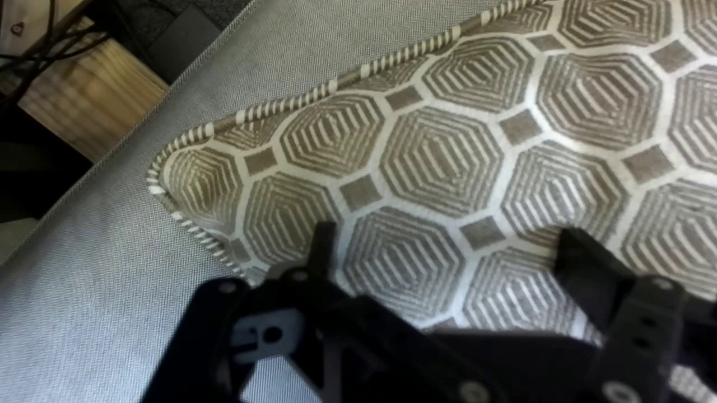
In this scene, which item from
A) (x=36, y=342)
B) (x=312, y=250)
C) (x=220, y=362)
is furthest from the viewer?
(x=36, y=342)

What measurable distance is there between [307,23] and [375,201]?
0.148m

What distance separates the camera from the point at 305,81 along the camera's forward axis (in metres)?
0.260

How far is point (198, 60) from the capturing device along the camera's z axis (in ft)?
0.885

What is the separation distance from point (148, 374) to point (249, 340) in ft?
0.598

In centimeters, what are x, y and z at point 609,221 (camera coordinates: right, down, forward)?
(9.0, 0.7, 15.0)

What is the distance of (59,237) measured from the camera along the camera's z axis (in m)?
0.252

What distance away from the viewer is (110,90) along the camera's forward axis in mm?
496

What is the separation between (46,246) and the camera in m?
0.252

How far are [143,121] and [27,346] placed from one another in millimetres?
149

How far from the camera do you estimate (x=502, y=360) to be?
0.288 feet

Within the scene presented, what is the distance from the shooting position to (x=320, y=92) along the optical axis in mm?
198

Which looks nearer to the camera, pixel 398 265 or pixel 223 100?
pixel 398 265

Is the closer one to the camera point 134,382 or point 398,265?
point 398,265

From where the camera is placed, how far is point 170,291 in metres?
0.251

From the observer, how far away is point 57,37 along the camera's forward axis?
44.6cm

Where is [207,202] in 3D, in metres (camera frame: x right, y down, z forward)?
(-0.071, 0.000, 0.188)

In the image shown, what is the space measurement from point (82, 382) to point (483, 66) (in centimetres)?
28.5

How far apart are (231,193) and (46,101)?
432 millimetres

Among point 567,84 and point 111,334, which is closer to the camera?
point 567,84

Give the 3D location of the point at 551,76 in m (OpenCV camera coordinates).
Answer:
(0.080, -0.054, 0.174)

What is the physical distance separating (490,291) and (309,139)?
0.331 feet

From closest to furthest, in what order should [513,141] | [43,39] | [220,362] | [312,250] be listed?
[220,362] → [312,250] → [513,141] → [43,39]
